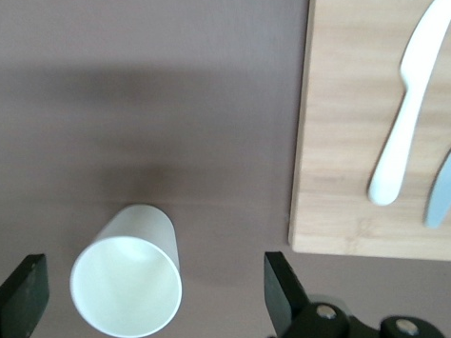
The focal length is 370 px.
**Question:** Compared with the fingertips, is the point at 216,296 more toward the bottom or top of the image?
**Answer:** The point at 216,296 is closer to the bottom edge than the fingertips.

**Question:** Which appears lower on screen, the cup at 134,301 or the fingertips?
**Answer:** The cup at 134,301 is lower in the picture.

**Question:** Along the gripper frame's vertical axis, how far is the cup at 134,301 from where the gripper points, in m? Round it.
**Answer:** Shift 0.09 metres down.

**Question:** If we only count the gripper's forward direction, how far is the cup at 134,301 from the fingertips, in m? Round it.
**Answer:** Something like 0.10 metres.

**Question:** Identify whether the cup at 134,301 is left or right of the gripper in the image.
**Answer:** Looks like left.

